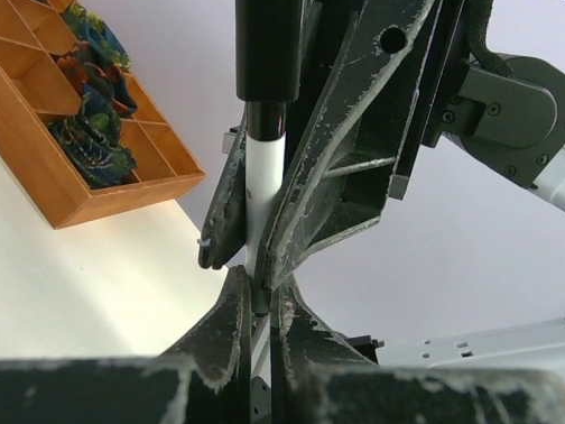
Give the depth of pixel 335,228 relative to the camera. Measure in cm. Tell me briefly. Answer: The distance between the lens and pixel 335,228 is 14.9 centimeters.
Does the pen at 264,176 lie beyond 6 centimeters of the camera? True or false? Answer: true
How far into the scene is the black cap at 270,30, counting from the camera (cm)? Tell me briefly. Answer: Measured from the camera, the black cap at 270,30 is 8.2 centimeters away.
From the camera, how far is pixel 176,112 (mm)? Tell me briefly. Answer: In this image, the depth of pixel 176,112 is roughly 619 millimeters.
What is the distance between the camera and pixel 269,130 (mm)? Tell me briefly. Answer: The camera is separated from pixel 269,130 by 98 millimeters.
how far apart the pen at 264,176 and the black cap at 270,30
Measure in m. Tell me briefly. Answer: The estimated distance from the black cap at 270,30 to the pen at 264,176 is 0.035 meters.
